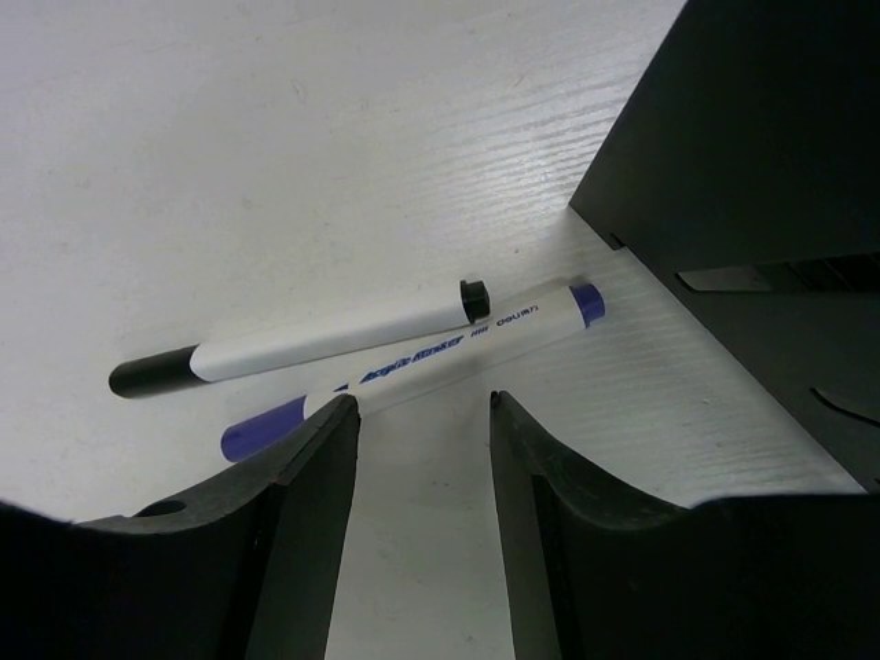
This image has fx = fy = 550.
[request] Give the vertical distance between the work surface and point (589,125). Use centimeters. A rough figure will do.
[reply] Point (589,125) is 0 centimeters above the work surface.
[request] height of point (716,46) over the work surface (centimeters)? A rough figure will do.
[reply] Relative to the work surface, the height of point (716,46) is 10 centimeters.
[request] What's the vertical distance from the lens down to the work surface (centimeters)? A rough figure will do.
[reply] The camera is 16 centimeters above the work surface.
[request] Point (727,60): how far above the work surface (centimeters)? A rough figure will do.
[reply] Point (727,60) is 10 centimeters above the work surface.
